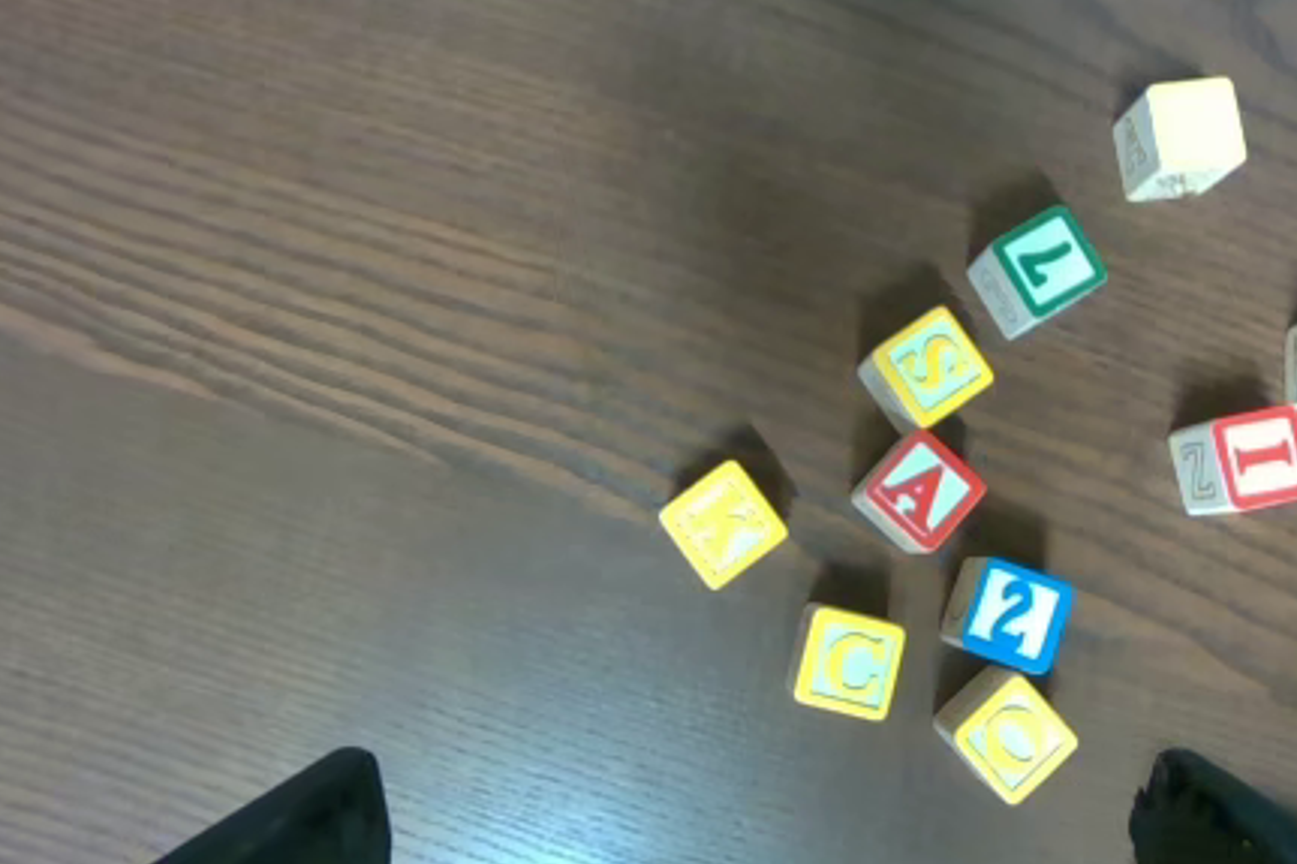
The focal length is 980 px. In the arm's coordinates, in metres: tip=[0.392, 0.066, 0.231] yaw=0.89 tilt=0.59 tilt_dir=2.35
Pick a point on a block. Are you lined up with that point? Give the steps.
Block: at (1178, 130)
Spot straight below the gripper: (699, 651)
Gap right in the image ≈ 0.157 m
Gap up in the image ≈ 0.173 m
Image right, in the arm's axes = (cos(yaw), sin(yaw)) = (cos(0.89), sin(0.89)) = (0.629, 0.777)
Image up, in the arm's axes = (-sin(yaw), cos(yaw)) = (-0.777, 0.629)
Move = gap right × image right + gap up × image up = 0.157 × (0.629, 0.777) + 0.173 × (-0.777, 0.629) = (-0.036, 0.231) m
New position = tip + move = (0.392, 0.066) + (-0.036, 0.231) = (0.356, 0.297) m
Length of the move = √((-0.036)² + 0.231²) = 0.234 m
Lined up (within 0.02 m)? 0.234 ≥ 0.02, so no
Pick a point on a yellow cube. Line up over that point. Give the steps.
Yellow cube: at (723, 522)
Spot straight below the gripper: (699, 651)
Gap right in the image ≈ 0.006 m
Gap up in the image ≈ 0.041 m
Image right, in the arm's axes = (cos(yaw), sin(yaw)) = (cos(0.89), sin(0.89)) = (0.629, 0.777)
Image up, in the arm's axes = (-sin(yaw), cos(yaw)) = (-0.777, 0.629)
Move = gap right × image right + gap up × image up = 0.006 × (0.629, 0.777) + 0.041 × (-0.777, 0.629) = (-0.028, 0.030) m
New position = tip + move = (0.392, 0.066) + (-0.028, 0.030) = (0.364, 0.096) m
Length of the move = √((-0.028)² + 0.030²) = 0.041 m
Lined up before moving (within 0.02 m)? 0.041 ≥ 0.02, so no
